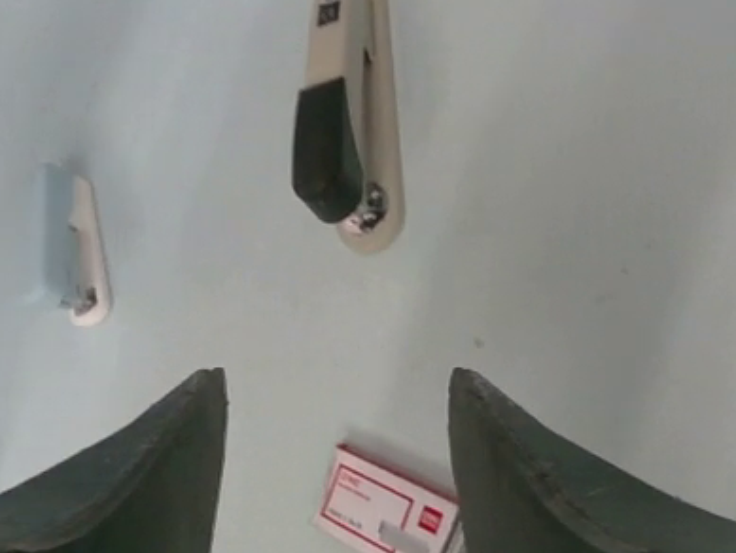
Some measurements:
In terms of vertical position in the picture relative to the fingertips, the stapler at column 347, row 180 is further up.
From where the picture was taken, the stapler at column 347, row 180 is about 33 centimeters away.
